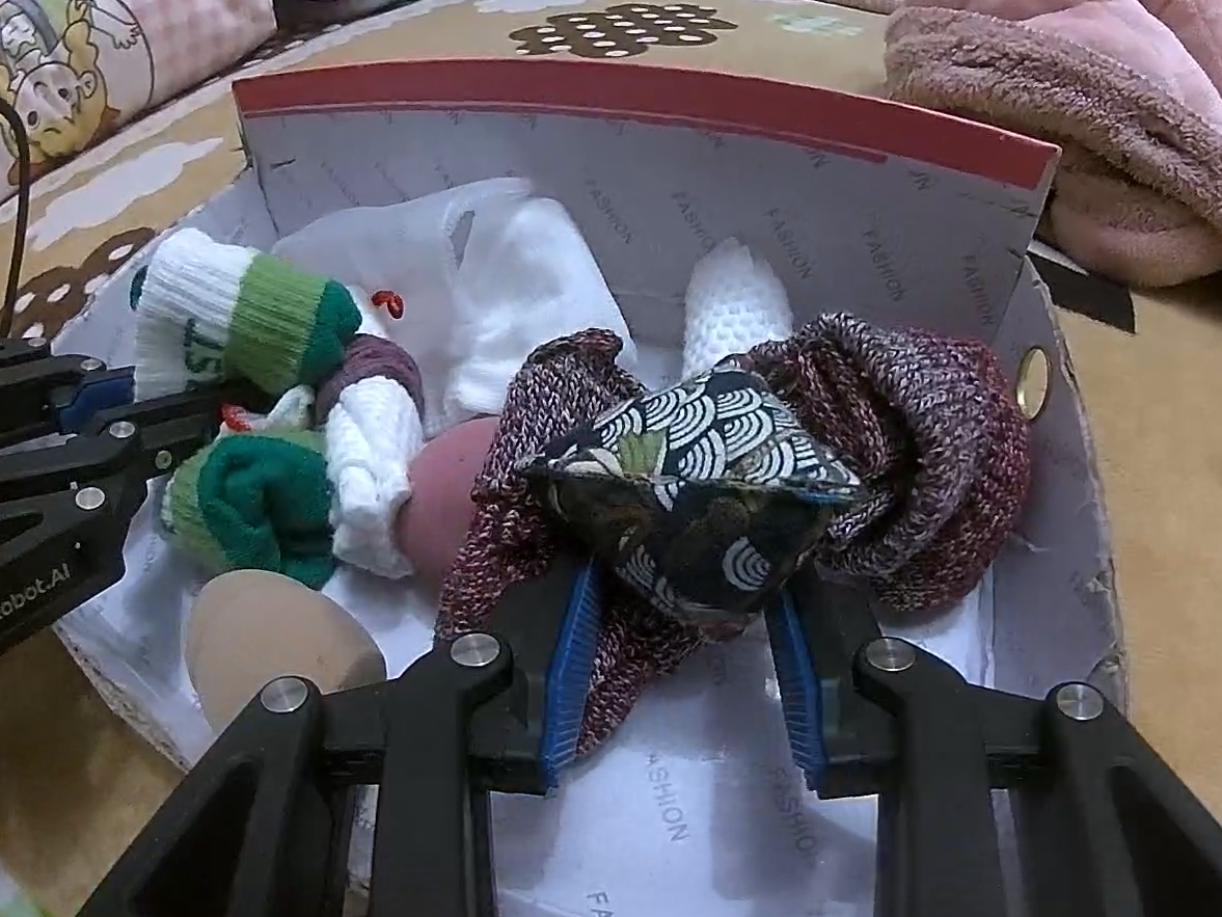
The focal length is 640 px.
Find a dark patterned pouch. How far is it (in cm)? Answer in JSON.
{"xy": [698, 492], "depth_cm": 8.3}
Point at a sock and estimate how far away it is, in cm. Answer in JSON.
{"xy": [243, 316], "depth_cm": 12.3}
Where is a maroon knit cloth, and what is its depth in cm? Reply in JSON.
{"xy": [905, 420], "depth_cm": 10.6}
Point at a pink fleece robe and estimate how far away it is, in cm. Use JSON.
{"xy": [1156, 88], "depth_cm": 21.1}
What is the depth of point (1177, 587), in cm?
13.0
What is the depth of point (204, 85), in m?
0.557
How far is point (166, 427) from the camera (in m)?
0.112
